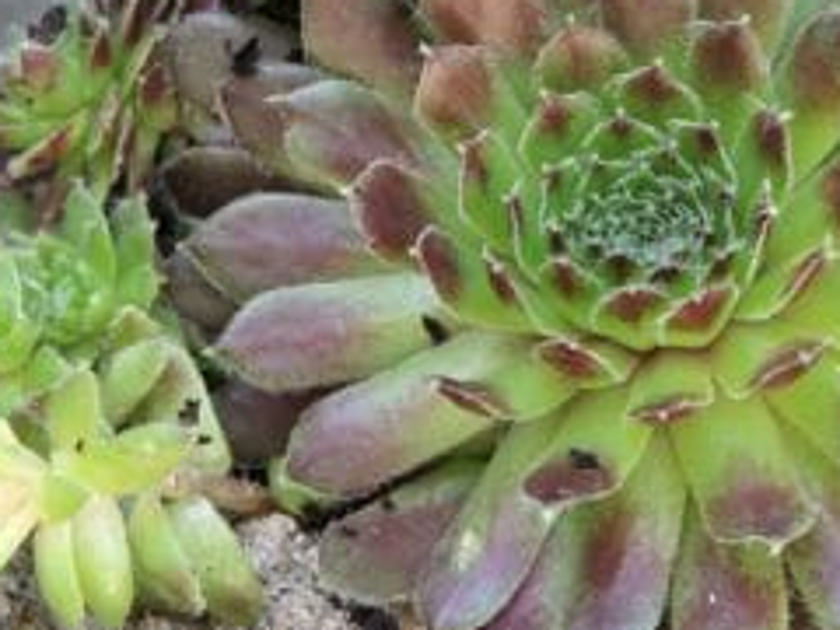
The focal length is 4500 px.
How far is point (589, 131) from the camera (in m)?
0.462
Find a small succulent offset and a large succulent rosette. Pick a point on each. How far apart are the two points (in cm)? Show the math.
Small succulent offset: pixel (75, 432), depth ~ 46.5 cm
Large succulent rosette: pixel (701, 281), depth ~ 45.2 cm
Difference across the image ~ 6.7 cm
Depth difference = 46.5 - 45.2 = 1.3 cm
Straight-line distance = sqrt(difference across the image**2 + depth difference**2) = sqrt(6.7**2 + 1.3**2) = 6.8 cm
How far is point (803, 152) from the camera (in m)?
0.468
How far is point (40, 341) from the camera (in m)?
0.480
